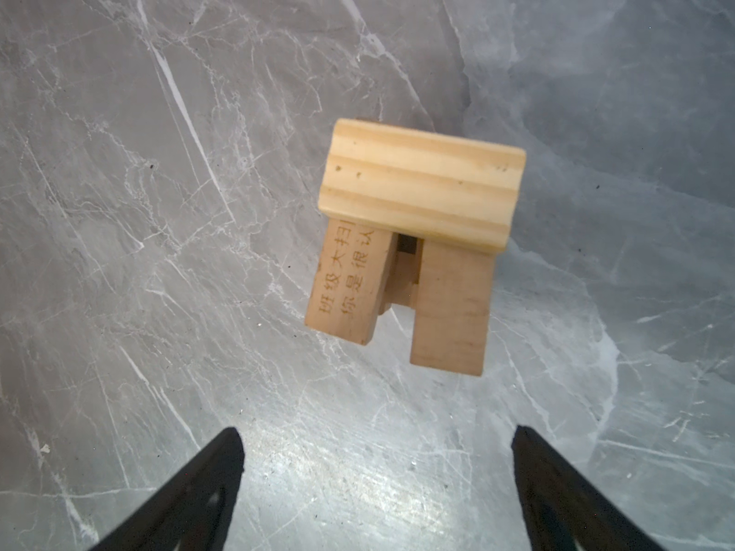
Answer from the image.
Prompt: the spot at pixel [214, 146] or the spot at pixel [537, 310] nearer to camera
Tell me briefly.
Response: Going with the spot at pixel [537, 310].

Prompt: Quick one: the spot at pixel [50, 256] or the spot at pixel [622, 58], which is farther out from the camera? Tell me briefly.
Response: the spot at pixel [50, 256]

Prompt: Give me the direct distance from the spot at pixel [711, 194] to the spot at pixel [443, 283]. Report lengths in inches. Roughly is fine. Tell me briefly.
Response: Looks like 6 inches.

